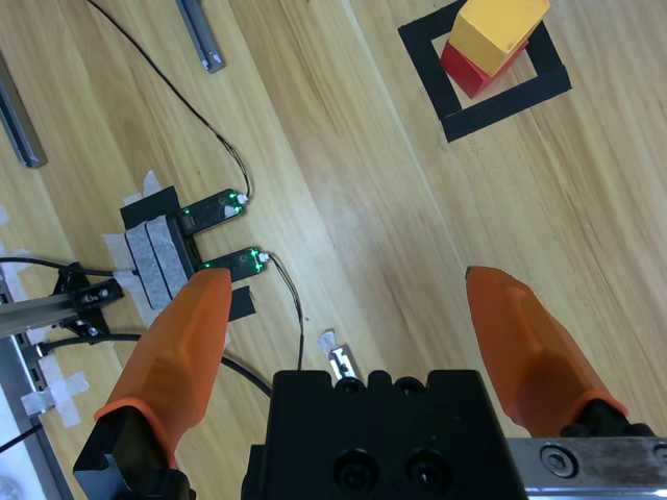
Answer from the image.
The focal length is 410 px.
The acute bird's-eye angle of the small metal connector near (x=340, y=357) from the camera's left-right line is 60°.
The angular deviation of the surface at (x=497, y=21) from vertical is 90°.
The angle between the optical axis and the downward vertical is 7°.
